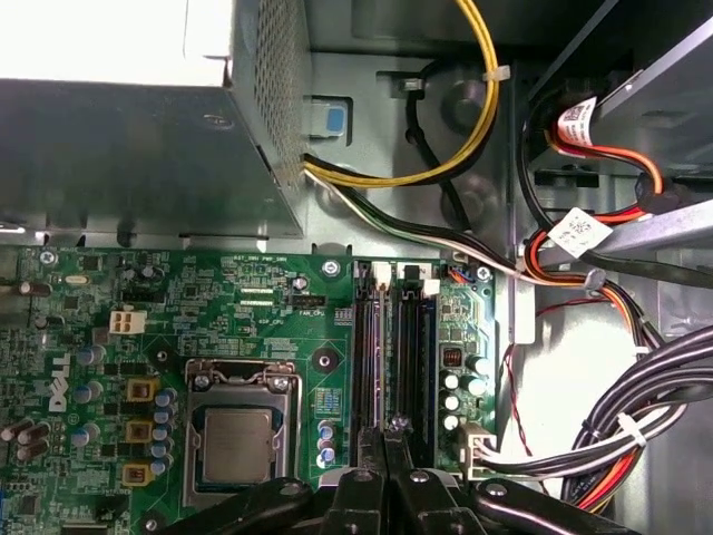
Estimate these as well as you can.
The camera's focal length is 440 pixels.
How far from the camera would you say the power supply box at (134, 146) is (millimeters)? Digits only.
97

For this image, determine the depth of the square silver processor socket at (236, 436). Use millimeters. Digits only.
197

Which lies at a shorter distance from the camera: the point at (194, 98) or the point at (294, 476)?
point at (194, 98)

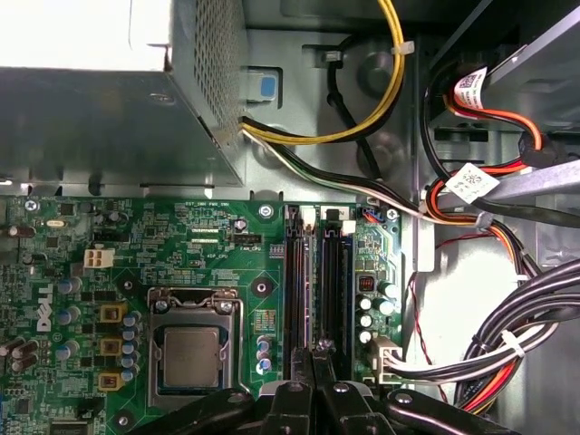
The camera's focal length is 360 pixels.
How far from the camera would you say the point at (526, 281) is (millimeters)? Digits only.
169

For this image, determine the depth of the silver socket at (192, 348). Use millimeters. Digits only.
196

Which lies at a shorter distance from the camera: the point at (104, 317) or the point at (576, 285)?
point at (576, 285)

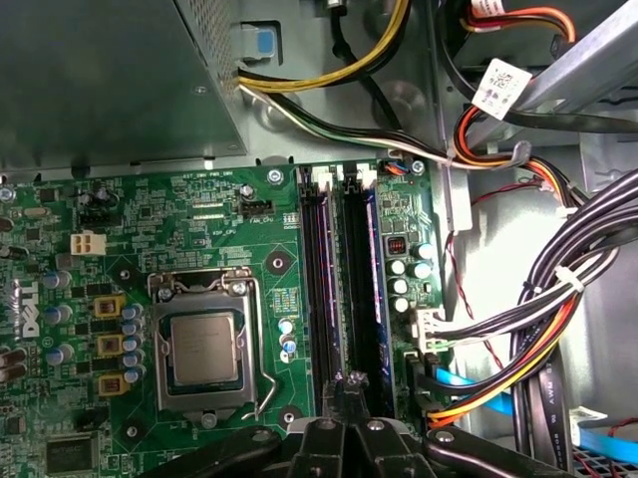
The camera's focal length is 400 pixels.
How far from the camera would you say the CPU socket at (204, 349) is (millimeters)? Digits only.
187

For this image, determine the depth of the motherboard at (151, 209). Use millimeters. Digits only.
196

Which lies at a shorter distance from the camera: the point at (188, 131) or the point at (409, 169)?
point at (188, 131)

